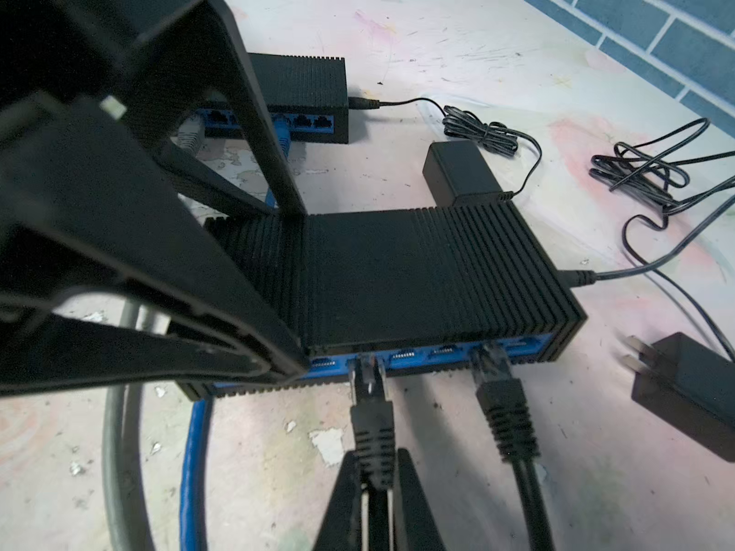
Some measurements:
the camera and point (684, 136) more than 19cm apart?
Yes
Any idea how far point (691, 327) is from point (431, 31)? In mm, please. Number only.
372
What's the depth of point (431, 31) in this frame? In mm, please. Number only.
374
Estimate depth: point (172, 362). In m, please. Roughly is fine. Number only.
0.08
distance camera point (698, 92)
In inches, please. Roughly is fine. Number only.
14
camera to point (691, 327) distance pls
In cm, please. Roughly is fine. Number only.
19
